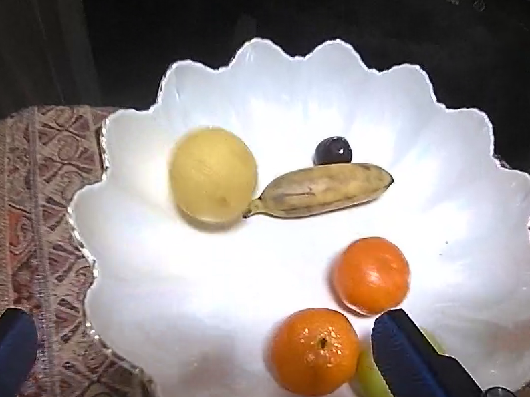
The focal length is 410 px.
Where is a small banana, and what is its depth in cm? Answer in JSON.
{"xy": [323, 191], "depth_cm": 25.4}
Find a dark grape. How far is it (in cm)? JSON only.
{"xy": [333, 151], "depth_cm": 27.6}
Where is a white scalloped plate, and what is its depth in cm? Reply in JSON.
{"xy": [210, 270], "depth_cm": 24.9}
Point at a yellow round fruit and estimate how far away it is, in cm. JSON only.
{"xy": [213, 177], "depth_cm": 22.8}
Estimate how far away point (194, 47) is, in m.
0.474
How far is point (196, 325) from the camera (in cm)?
22.5
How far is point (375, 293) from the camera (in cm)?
21.0
